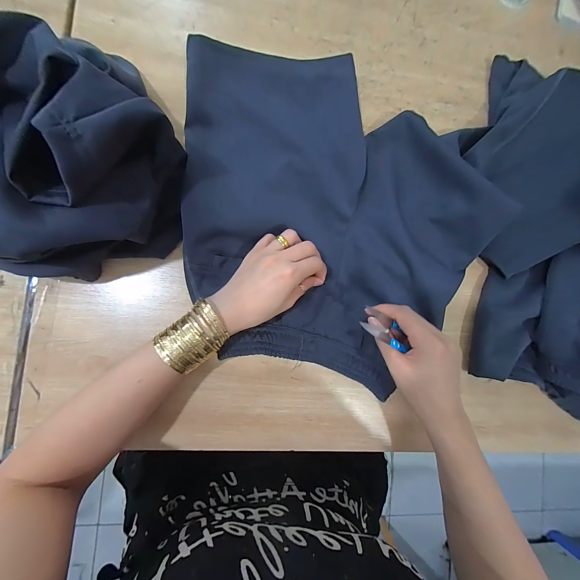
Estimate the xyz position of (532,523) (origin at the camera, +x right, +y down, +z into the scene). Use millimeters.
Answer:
(1136, 1095, 1188)

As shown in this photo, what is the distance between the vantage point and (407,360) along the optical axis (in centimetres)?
24.7

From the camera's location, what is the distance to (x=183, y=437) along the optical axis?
30.1cm

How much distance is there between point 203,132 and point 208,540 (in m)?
0.388

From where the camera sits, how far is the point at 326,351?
1.021ft

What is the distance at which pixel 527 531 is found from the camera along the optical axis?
3.920ft

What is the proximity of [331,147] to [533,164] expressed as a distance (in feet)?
0.856

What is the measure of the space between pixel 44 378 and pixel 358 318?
0.370m

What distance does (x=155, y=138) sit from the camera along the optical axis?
0.231m

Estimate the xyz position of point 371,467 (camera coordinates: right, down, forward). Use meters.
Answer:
(0.127, 0.275, 0.393)

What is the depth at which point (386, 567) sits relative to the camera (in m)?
0.183

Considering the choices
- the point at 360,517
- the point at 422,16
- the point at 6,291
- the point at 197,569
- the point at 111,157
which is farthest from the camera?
the point at 422,16

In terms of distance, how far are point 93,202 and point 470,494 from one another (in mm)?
432

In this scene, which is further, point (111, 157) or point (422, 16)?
point (422, 16)

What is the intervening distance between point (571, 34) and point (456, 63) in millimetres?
208

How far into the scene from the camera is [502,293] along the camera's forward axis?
0.344m

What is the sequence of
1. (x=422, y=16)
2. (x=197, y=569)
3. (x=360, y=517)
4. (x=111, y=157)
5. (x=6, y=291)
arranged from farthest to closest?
(x=422, y=16)
(x=360, y=517)
(x=6, y=291)
(x=111, y=157)
(x=197, y=569)

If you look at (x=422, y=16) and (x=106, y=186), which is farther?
(x=422, y=16)

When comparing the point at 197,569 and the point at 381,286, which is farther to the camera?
the point at 381,286

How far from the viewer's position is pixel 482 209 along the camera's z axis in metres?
0.314

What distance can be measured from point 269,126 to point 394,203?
18.3 centimetres

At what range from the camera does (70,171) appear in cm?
19.4

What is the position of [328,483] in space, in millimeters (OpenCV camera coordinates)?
(48, 245, 321)
